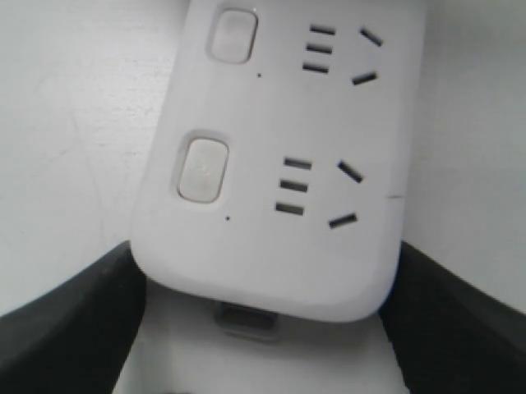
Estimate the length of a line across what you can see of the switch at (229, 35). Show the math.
True span ≈ 1.0 cm
Edge pixels: (214, 32), (252, 40)
Span in pixels = √((252 - 214)² + (40 - 32)²) = 39 px
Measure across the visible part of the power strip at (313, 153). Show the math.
True span ≈ 6.2 cm
Edge pixels: (156, 136), (408, 164)
Span in pixels = √((408 - 156)² + (164 - 136)²) = 254 px
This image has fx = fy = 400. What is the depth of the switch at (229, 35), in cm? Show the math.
Depth = focal length × true span / span in pixels = 400 × 1.0 / 39 = 10.3 cm
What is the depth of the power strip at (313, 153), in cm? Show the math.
Depth = focal length × true span / span in pixels = 400 × 6.2 / 254 = 9.8 cm
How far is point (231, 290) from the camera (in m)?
0.090
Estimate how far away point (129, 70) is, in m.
0.152
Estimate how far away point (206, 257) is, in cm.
9.2
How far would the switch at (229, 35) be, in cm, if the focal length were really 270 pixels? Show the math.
Depth = focal length × true span / span in pixels = 270 × 1.0 / 39 = 6.9 cm
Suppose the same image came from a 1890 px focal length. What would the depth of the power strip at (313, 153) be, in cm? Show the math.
Depth = focal length × true span / span in pixels = 1890 × 6.2 / 254 = 46.1 cm
